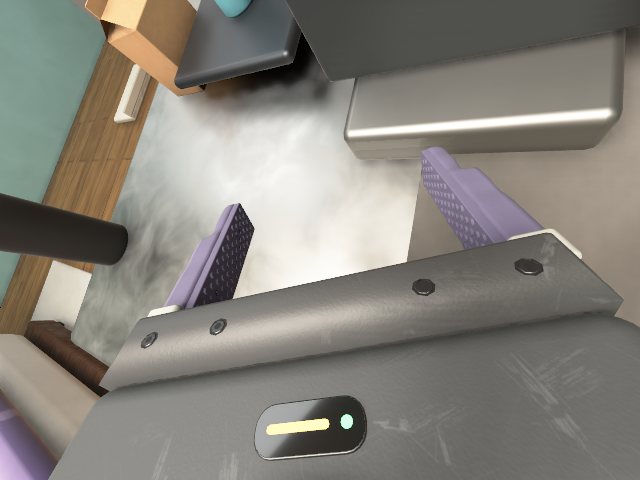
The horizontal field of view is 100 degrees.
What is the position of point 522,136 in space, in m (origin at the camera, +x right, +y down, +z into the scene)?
(0.123, -0.063, 0.162)

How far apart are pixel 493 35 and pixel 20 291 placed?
342.3cm

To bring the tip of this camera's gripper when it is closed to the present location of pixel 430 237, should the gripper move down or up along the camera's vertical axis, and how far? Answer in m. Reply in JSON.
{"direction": "down", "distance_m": 0.024}

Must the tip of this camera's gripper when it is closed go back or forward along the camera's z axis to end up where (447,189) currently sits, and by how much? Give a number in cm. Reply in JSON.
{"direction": "back", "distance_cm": 4.3}

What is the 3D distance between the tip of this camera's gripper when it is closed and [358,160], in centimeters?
10.7

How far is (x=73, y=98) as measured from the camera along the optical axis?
2.63m

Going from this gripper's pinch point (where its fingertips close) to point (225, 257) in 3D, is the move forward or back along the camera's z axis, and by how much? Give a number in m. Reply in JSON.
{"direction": "back", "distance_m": 0.026}

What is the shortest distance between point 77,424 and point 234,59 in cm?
129.2

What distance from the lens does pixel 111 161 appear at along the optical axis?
6.896 ft

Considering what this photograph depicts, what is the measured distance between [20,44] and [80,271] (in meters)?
2.14

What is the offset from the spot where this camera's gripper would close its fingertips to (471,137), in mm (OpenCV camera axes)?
(93, -40, 23)

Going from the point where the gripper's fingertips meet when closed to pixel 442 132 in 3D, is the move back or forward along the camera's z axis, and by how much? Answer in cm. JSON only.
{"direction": "forward", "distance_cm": 2.7}

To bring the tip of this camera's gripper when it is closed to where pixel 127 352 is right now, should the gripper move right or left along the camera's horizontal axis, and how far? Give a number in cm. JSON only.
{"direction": "left", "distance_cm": 5.6}

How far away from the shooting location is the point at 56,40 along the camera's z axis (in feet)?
8.15

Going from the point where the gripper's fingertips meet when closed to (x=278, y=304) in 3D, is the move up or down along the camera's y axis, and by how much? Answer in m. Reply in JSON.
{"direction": "down", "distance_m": 0.042}

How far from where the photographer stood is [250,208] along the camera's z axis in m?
0.29

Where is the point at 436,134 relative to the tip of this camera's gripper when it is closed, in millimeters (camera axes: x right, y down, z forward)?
(73, -45, 29)

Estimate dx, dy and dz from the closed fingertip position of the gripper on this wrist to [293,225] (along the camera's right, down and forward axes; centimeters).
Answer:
(-3.1, 1.2, 10.7)

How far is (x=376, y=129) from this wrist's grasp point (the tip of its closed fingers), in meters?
0.08

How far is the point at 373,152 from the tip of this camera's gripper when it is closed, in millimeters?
89
